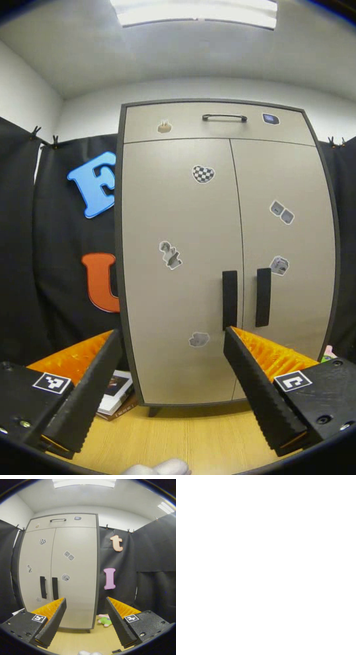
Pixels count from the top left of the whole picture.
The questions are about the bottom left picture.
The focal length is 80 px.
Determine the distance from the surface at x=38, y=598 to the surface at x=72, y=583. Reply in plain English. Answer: About 26.1 cm, straight-line.
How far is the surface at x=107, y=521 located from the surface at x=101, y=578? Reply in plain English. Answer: Somewhere around 108.6 cm.
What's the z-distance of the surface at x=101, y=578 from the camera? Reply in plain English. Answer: The surface at x=101, y=578 sits about 98.0 cm away.
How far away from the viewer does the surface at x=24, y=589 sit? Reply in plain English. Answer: The surface at x=24, y=589 sits about 36.8 cm away.
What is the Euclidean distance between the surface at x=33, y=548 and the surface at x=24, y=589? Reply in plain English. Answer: Roughly 30.8 cm in a straight line.
